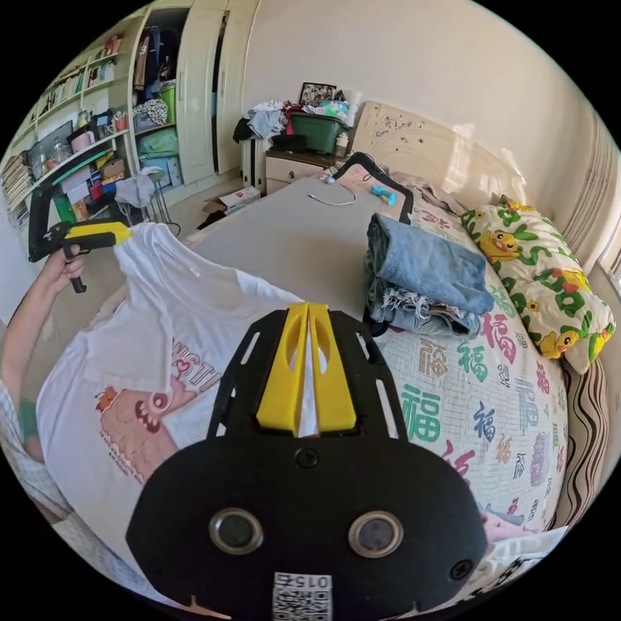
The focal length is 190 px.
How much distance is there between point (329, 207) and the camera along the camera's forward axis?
2.432ft

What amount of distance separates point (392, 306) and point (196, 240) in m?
0.57

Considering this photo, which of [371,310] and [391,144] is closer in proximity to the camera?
[371,310]

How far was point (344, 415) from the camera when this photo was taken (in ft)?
0.20

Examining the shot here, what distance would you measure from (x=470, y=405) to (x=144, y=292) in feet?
2.44

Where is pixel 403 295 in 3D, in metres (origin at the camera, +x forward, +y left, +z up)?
(0.310, -0.160, 0.026)

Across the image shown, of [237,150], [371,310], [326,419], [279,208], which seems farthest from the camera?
[237,150]

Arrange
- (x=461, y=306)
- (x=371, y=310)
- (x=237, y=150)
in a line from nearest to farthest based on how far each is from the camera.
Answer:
1. (x=461, y=306)
2. (x=371, y=310)
3. (x=237, y=150)

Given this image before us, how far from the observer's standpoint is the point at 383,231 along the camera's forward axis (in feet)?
1.23

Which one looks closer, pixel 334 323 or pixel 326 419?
pixel 326 419

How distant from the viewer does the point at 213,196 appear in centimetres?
178.7

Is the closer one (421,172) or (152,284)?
(152,284)

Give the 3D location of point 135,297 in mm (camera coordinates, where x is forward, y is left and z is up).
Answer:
(314, 375, 27)

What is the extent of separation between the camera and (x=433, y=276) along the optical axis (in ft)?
1.05

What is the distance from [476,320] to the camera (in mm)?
339

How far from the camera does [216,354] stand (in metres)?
0.30

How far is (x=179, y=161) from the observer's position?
55.34 inches

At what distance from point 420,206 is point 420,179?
40.5 centimetres

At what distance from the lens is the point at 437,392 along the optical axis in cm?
32.3

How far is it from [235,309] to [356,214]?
25.23 inches

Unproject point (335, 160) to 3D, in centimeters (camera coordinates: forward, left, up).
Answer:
(131.7, -21.0, 124.2)

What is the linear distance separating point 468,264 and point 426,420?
0.36m

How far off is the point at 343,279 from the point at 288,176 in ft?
4.62
